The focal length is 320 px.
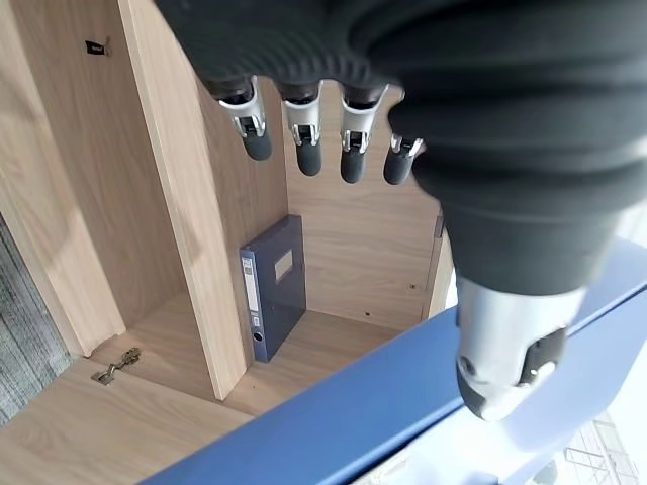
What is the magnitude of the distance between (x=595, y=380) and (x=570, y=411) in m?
0.033

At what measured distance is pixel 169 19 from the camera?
69 mm

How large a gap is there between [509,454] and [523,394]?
203mm

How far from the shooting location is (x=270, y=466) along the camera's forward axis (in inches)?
5.35

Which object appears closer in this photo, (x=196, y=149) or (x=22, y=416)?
(x=196, y=149)

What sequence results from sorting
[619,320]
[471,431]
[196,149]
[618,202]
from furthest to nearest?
[196,149], [619,320], [471,431], [618,202]

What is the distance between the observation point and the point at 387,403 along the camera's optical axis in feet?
0.497

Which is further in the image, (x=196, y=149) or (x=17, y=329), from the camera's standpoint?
(x=17, y=329)

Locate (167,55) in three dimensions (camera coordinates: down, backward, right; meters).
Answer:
(-0.260, -0.402, -0.207)

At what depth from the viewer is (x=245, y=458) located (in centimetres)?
13.9

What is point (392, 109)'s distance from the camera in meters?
0.071

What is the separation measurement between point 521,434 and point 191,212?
47.6 cm

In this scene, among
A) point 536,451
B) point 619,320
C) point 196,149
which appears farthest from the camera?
point 196,149

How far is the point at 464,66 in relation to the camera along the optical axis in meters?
0.050

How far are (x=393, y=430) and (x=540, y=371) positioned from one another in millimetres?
83

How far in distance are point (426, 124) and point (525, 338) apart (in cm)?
5.5

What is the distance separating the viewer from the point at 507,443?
0.224m

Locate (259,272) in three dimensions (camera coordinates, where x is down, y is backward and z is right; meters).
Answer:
(0.025, -0.631, -0.142)

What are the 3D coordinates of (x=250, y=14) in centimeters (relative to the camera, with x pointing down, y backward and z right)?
(-4.8, -6.2, -1.6)

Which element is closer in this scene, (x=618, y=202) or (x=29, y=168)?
(x=618, y=202)

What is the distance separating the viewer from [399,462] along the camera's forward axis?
0.142 m

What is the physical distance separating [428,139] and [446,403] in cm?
12.9

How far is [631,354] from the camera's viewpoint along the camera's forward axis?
0.257m
